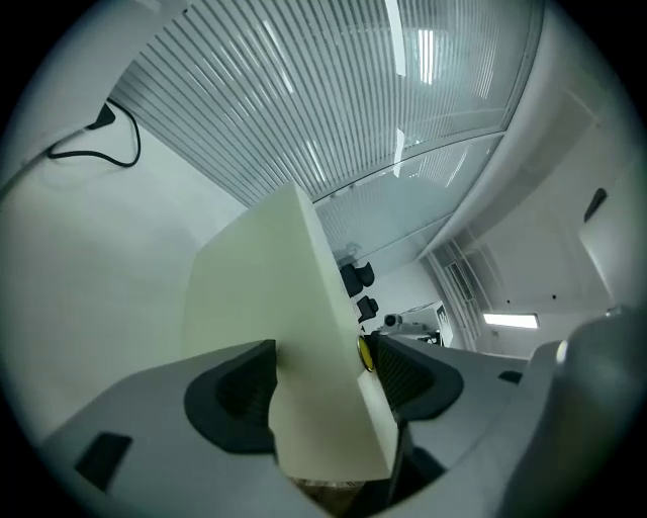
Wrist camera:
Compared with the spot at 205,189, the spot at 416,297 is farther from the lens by 2.93 m.
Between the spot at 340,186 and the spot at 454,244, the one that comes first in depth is the spot at 340,186.
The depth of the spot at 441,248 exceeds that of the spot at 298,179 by 2.51 m.
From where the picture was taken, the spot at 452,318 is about 2.90 m away.
